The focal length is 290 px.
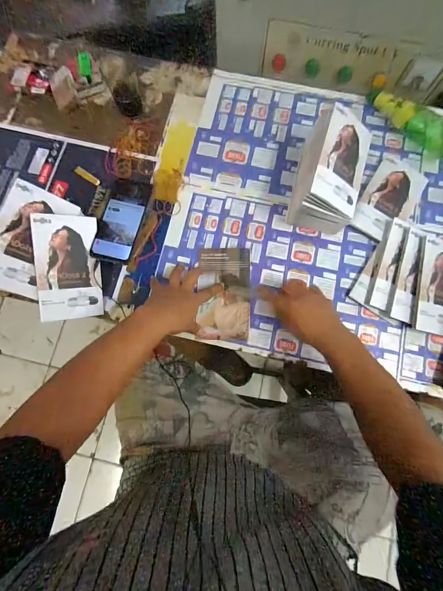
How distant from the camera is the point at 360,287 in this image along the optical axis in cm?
54.5

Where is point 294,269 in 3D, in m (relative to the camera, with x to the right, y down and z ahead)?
(0.143, -0.051, 0.562)

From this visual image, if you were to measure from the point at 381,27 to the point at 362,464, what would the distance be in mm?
807

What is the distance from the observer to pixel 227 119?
2.063ft

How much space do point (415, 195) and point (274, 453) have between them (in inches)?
22.33

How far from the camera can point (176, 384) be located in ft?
1.702

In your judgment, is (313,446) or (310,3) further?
(310,3)

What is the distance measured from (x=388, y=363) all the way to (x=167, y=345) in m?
0.421

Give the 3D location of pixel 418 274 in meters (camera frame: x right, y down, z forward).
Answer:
(0.364, -0.038, 0.531)

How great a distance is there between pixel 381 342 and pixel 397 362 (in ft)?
0.148

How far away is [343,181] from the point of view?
0.499m

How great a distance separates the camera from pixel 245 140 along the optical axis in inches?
24.45

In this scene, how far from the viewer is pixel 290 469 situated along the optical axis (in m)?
0.456

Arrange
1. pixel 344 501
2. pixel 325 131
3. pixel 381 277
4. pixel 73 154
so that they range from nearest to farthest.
pixel 344 501, pixel 325 131, pixel 381 277, pixel 73 154

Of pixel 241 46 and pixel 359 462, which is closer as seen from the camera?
pixel 359 462

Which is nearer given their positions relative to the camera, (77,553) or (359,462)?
(77,553)

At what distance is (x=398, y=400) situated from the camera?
1.223 ft

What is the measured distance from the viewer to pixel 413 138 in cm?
60.9

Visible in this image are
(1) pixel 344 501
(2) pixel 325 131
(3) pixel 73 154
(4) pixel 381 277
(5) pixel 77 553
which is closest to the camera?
(5) pixel 77 553

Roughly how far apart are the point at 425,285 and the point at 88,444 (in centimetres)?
128.3

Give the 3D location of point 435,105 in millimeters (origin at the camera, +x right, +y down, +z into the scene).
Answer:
(506, -449, 679)

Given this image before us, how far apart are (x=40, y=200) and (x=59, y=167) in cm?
16.2

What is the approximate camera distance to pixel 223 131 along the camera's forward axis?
0.624m
